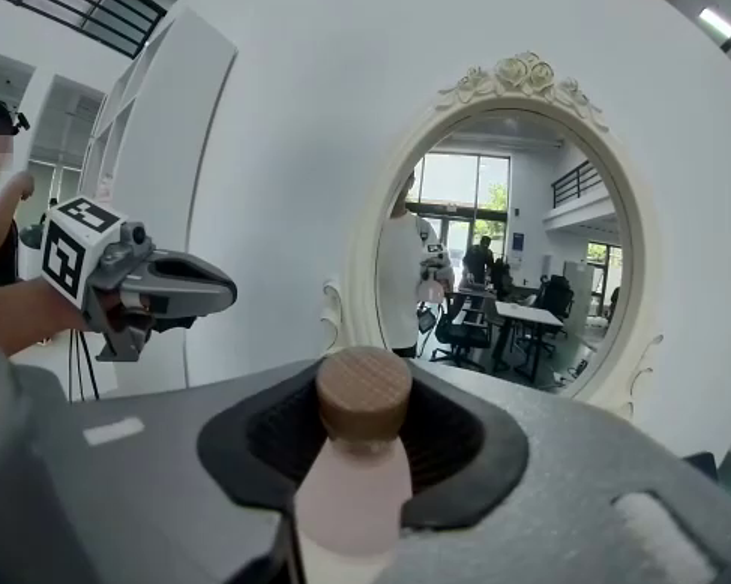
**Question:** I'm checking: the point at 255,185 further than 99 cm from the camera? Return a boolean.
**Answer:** false

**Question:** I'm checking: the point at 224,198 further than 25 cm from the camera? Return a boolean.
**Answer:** true

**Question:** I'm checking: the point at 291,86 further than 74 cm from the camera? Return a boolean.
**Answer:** false

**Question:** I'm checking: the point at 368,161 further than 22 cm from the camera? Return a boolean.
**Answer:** true

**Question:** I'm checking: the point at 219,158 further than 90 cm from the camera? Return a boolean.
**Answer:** false

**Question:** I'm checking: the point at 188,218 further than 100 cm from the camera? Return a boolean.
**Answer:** false

